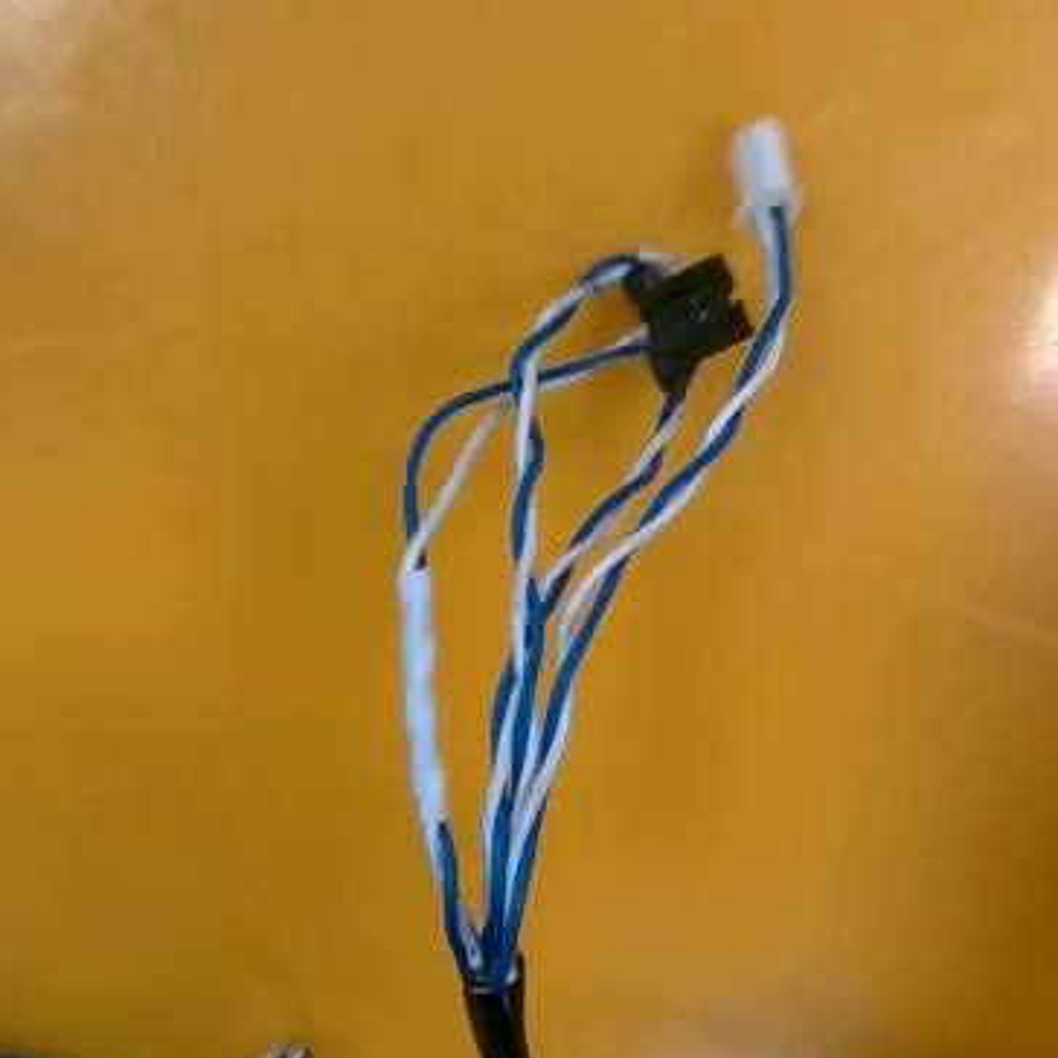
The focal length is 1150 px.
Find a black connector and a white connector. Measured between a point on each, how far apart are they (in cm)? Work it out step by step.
Black connector: pixel (690, 318), depth ≈ 11.4 cm
White connector: pixel (760, 172), depth ≈ 11.4 cm
Offset across the image ≈ 1.6 cm
Depth offset = 11.4 - 11.4 = 0.0 cm
Total distance = √(offset across the image² + depth offset²) = √(1.6² + 0.0²) = 1.6 cm
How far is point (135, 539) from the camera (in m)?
0.124
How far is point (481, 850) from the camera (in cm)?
13.2
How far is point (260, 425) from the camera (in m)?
0.121
